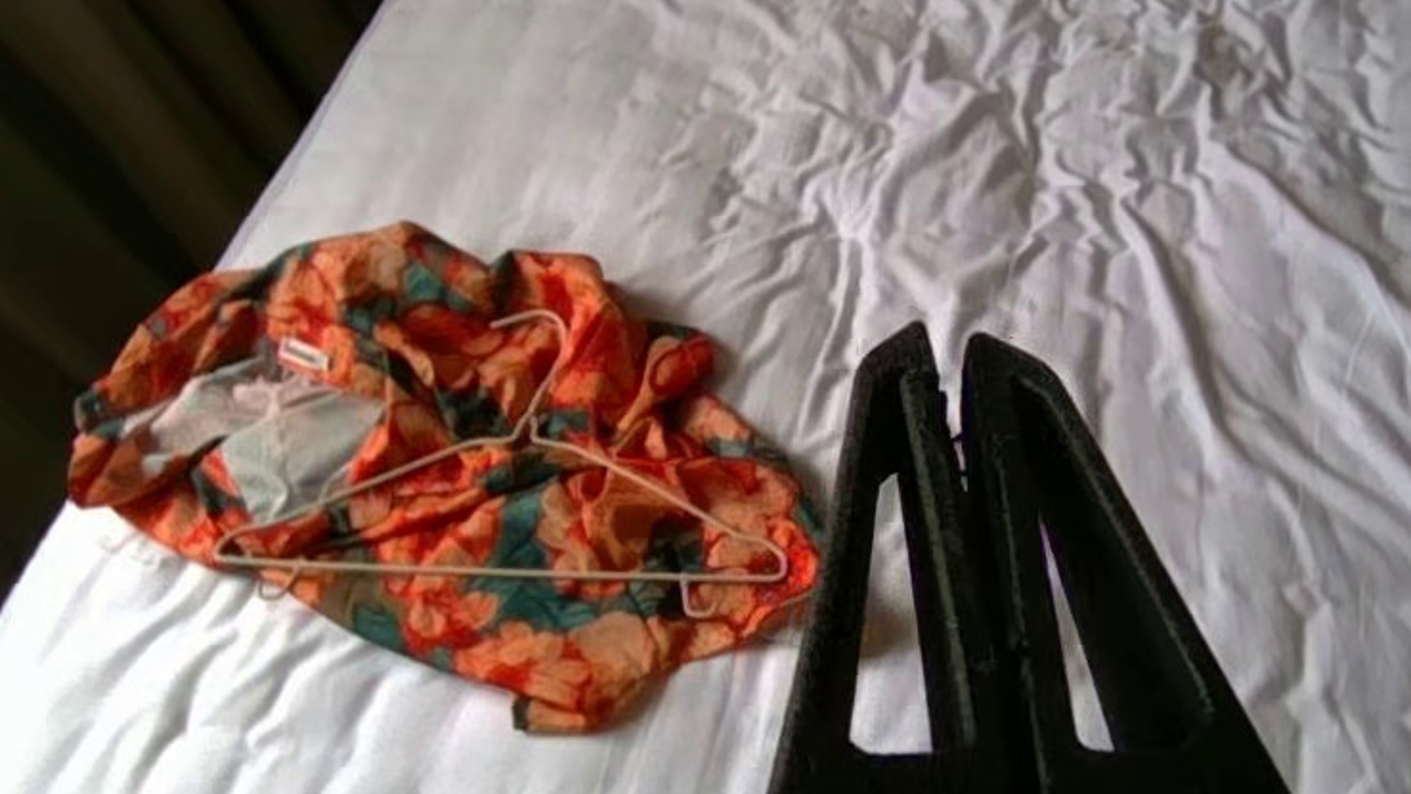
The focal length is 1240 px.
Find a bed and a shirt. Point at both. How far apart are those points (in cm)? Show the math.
Bed: pixel (1352, 303), depth: about 82.2 cm
Shirt: pixel (438, 475), depth: about 87.5 cm
Difference in the image plane: about 63.8 cm
Depth difference = 87.5 - 82.2 = 5.3 cm
Distance = sqrt(difference in the image plane^2 + depth difference^2) = sqrt(63.8^2 + 5.3^2) = 64.0 cm
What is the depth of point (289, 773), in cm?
78.0
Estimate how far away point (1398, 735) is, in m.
0.665
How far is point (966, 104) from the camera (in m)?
1.008
